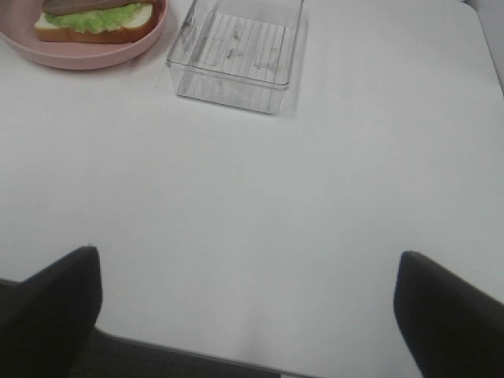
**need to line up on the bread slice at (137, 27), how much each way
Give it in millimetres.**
left 128 millimetres; up 67 millimetres

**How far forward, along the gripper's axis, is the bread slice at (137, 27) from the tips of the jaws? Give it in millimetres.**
405 millimetres

